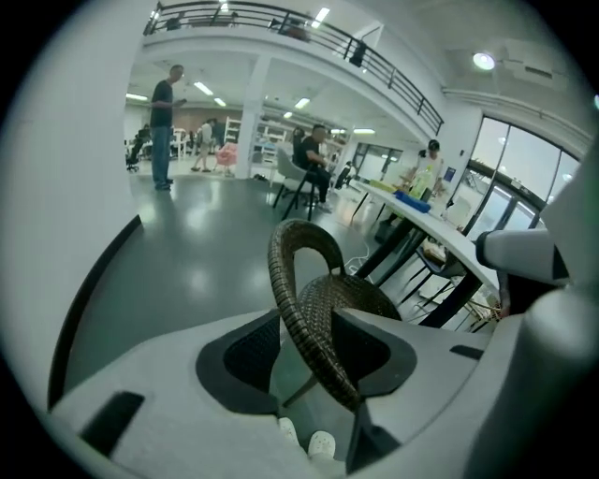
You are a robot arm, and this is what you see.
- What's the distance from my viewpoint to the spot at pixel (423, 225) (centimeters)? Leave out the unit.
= 29.9
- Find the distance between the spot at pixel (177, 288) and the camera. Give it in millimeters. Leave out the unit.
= 683
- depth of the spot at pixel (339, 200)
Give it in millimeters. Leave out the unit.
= 3277
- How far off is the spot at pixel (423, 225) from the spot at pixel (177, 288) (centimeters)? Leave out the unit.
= 121.0
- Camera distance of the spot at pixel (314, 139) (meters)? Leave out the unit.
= 1.835
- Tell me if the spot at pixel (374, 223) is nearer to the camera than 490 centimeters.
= Yes
